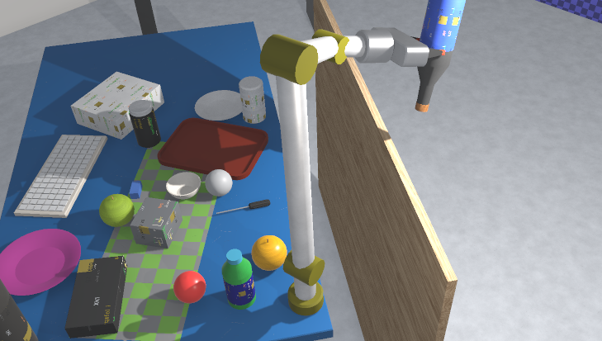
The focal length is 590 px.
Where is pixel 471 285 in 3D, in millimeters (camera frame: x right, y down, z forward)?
(671, 450, 2305)

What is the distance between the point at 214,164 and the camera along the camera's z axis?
5.109 ft

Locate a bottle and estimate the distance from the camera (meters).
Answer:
(440, 30), 1.242 meters

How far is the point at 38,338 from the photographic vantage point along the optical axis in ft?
3.92

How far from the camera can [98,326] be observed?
1.17 metres

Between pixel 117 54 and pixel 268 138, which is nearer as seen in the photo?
pixel 268 138

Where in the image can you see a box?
(114, 104)

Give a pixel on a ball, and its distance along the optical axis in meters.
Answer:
[189, 286], 1.199 meters

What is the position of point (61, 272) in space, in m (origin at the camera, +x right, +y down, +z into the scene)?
(-0.529, 0.224, 1.308)

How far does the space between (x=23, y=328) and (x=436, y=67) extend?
0.99m

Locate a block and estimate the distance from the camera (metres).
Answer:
(135, 190), 1.474 metres

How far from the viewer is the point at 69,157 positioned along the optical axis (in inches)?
62.25

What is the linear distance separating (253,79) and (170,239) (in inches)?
20.47

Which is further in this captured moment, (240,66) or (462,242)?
(462,242)

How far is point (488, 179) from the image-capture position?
2.74 meters

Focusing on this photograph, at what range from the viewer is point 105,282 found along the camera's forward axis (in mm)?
1244

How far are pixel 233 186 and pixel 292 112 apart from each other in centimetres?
66.3

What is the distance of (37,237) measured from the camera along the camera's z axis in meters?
1.38

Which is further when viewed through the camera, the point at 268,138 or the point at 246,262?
the point at 268,138

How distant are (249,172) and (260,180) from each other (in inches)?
1.52

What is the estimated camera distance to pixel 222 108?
1.74 m
